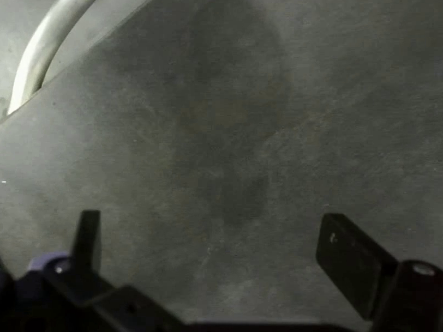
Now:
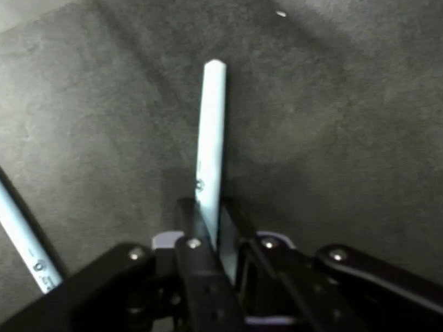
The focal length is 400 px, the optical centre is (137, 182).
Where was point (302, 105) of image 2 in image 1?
[37, 214]
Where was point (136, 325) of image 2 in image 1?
on the gripper
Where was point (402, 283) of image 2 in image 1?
on the gripper
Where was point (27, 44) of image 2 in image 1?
out of view
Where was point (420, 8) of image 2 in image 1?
[67, 163]
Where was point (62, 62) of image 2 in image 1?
out of view
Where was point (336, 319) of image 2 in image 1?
on the gripper
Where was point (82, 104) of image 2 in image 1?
out of view
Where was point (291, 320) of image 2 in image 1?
on the gripper
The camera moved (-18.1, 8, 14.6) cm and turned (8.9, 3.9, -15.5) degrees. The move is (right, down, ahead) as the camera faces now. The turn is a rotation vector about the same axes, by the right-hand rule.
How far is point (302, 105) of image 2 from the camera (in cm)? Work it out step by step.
In image 1: (37, 214)
Lens distortion: small
Corrected for the turn = (37, 214) rotated by (-8.9, -3.9, 15.5) degrees = (-8, 245)
Shift in x = -8 - 302 = -310 px
Pixels from centre = -8 - 137 = -145 px
Depth = (focal length * move right - pixels from centre * move ahead) / shift = (400 * (-18.1) - (-145) * 14.6) / (-310) = (-7240 - (-2117)) / (-310) = -5123 / (-310) = 16.5 cm
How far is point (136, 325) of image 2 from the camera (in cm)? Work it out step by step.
In image 1: it moves with the camera, so can't triangulate
Estimated depth ~ 12.1 cm
